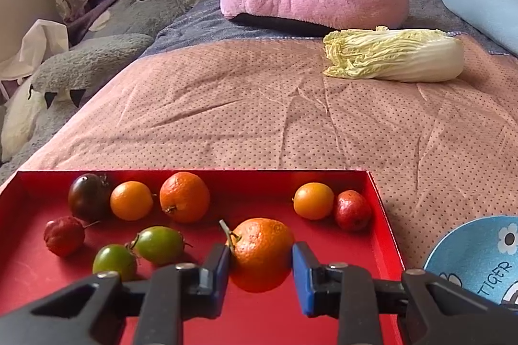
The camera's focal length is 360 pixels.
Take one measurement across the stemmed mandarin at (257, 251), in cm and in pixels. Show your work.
Physical size ≈ 3.4 cm
Edge pixels: (256, 218), (260, 292)
Size in pixels = √((260 - 256)² + (292 - 218)²) = 74 px
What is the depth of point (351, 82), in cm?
45.2
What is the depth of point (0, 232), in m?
0.256
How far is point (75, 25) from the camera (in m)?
1.140
